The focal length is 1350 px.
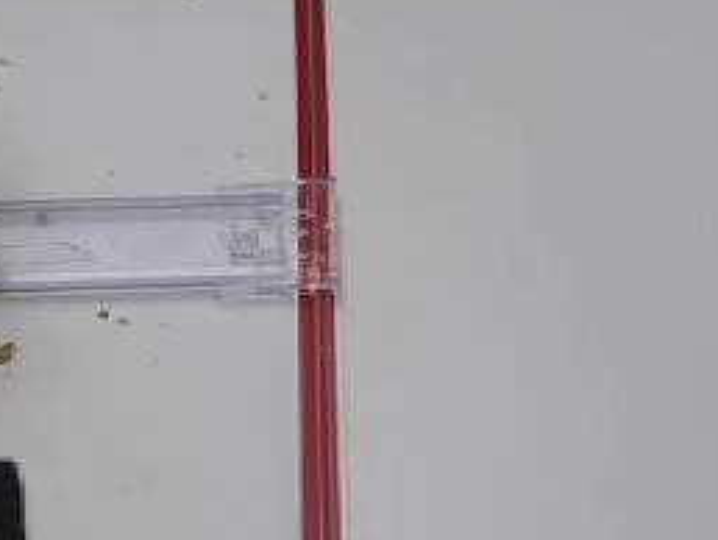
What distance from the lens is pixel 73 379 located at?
0.382 m

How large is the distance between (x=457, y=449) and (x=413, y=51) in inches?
5.78

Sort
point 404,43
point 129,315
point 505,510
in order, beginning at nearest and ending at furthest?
point 505,510
point 129,315
point 404,43

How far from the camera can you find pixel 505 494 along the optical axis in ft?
1.195

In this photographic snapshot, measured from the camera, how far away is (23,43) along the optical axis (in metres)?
0.452

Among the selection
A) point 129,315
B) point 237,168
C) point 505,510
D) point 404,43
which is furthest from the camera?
point 404,43

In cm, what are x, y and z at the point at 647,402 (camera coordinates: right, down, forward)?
(8.0, 3.7, 38.0)

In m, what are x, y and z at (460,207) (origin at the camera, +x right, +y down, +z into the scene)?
(0.031, -0.019, 0.417)

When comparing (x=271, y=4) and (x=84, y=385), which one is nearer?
(x=84, y=385)

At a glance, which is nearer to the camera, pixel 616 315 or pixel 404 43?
pixel 616 315

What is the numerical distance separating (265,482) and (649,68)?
192 millimetres

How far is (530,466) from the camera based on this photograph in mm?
369

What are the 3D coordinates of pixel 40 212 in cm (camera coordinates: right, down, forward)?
(-9.6, -1.7, 41.4)

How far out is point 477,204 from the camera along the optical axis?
0.417m

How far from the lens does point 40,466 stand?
0.368m

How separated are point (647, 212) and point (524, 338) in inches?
2.40

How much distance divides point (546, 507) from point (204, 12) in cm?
20.7

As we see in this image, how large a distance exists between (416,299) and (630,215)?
73mm

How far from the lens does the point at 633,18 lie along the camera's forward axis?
0.461 meters

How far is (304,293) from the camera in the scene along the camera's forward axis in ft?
1.307

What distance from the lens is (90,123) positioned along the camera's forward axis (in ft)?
1.422

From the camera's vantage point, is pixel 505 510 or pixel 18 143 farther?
pixel 18 143
